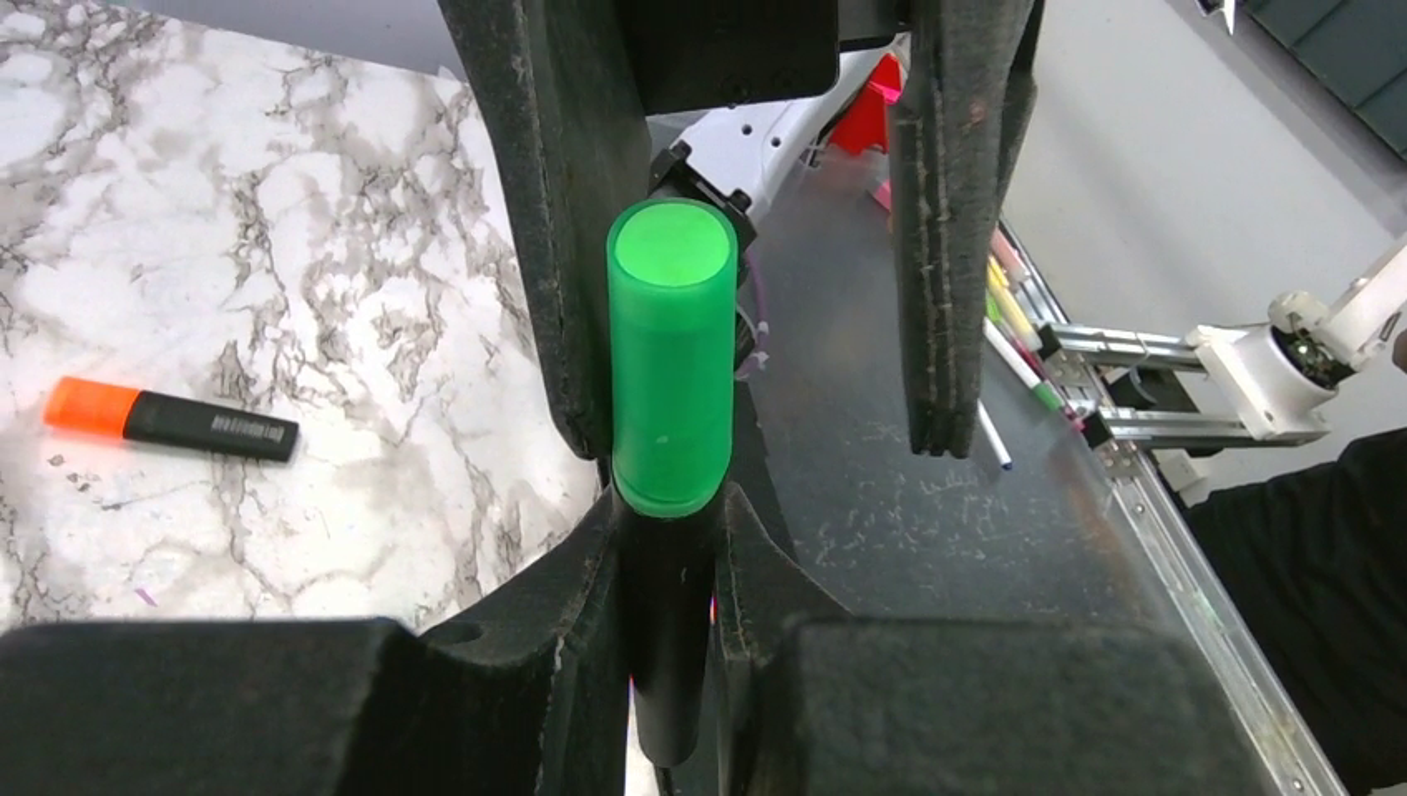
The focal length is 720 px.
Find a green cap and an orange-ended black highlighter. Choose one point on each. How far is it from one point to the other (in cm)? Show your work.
Green cap: pixel (671, 244), depth ≈ 7.9 cm
Orange-ended black highlighter: pixel (105, 410), depth ≈ 35.2 cm
Gap in the image plane ≈ 29.6 cm
Depth gap = 35.2 − 7.9 = 27.3 cm
Total distance = √(gap in the image plane² + depth gap²) = √(29.6² + 27.3²) = 40.3 cm
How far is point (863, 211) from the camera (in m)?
0.776
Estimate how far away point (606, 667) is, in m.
0.088
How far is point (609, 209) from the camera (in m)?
0.105
